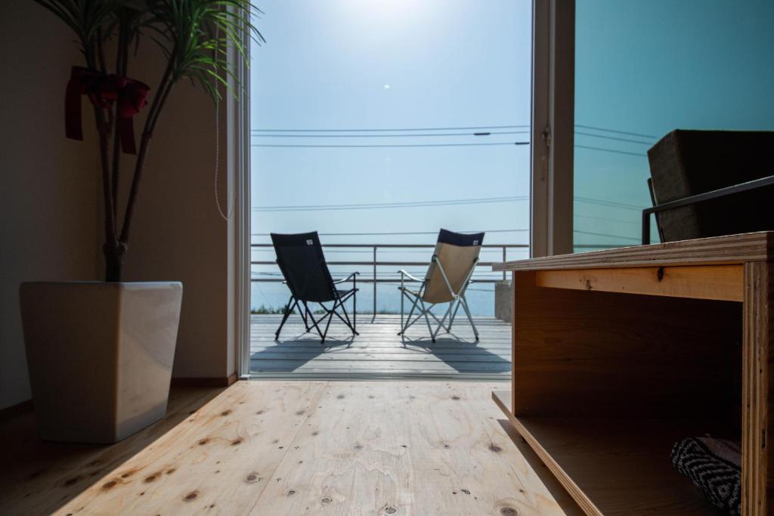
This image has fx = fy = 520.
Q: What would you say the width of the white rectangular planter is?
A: ~43cm.
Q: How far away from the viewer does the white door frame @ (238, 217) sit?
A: ~210cm.
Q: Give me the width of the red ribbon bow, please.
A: ~22cm.
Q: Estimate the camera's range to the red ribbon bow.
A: ~151cm.
